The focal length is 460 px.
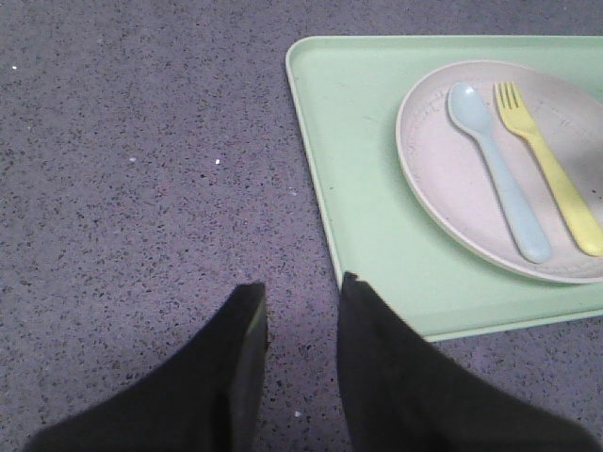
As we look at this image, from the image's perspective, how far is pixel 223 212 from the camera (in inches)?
12.05

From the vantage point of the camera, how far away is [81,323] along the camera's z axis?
255 mm

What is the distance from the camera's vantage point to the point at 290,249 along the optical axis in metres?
0.298

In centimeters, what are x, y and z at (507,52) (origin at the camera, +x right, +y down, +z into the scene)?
(19.4, -14.5, 44.0)

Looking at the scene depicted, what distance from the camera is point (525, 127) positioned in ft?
1.243

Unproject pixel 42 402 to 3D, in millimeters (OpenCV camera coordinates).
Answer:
(-129, 98, 231)

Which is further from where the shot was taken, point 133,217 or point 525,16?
point 525,16

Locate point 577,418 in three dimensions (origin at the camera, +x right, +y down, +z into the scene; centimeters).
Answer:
(15.7, 12.2, 26.6)

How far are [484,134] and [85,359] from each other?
31.2cm

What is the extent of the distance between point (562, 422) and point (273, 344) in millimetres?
214

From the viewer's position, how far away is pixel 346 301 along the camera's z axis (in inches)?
4.35

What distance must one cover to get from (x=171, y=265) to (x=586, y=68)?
0.424 meters

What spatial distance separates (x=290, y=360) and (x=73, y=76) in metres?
0.263

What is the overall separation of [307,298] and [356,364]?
0.185 meters

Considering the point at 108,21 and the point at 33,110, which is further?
the point at 108,21

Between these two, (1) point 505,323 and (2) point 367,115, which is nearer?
(1) point 505,323

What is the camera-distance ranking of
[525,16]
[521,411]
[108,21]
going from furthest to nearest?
[525,16] > [108,21] > [521,411]

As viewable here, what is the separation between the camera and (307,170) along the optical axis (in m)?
0.336

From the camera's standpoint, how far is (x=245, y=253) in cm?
29.2

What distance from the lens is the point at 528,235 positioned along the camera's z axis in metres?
0.313

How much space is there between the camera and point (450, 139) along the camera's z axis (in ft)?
1.194

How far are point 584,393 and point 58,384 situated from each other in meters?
0.294

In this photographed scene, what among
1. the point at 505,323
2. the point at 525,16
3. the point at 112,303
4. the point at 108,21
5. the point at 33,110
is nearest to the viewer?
the point at 112,303
